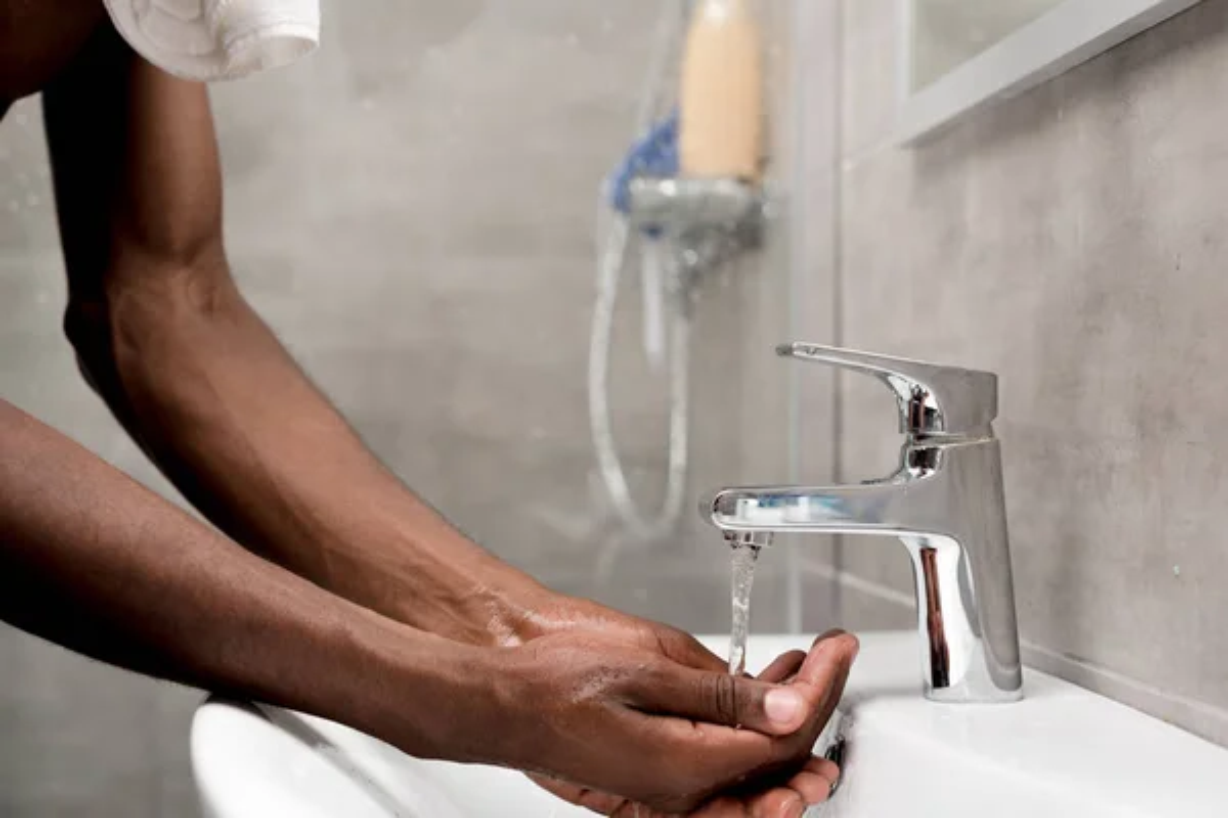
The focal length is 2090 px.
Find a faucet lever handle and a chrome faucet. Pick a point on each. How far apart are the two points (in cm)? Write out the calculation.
Faucet lever handle: at (917, 389), depth ≈ 88.9 cm
Chrome faucet: at (924, 520), depth ≈ 88.7 cm
Difference across the image ≈ 5.6 cm
Depth difference = 88.9 − 88.7 = 0.2 cm
Distance = √(difference across the image² + depth difference²) = √(5.6² + 0.2²) = 5.6 cm
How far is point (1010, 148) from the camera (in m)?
1.010
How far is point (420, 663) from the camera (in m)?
0.786
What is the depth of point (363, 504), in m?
0.978
